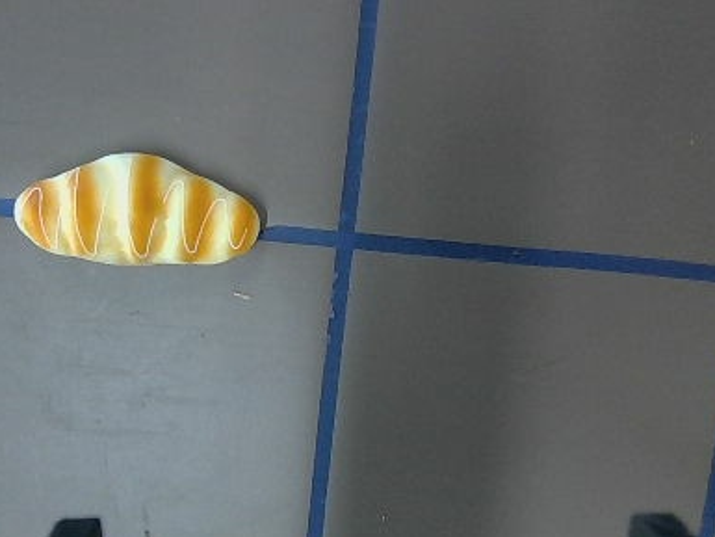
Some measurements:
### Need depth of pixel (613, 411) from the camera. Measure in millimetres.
Roughly 503 mm.

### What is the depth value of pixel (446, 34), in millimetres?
Roughly 478 mm.

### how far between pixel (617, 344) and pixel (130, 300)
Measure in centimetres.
Roughly 27.6 cm.

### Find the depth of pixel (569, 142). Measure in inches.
Roughly 19.2 in.

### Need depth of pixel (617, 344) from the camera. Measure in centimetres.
Roughly 50.0 cm.

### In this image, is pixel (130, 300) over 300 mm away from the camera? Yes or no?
Yes.

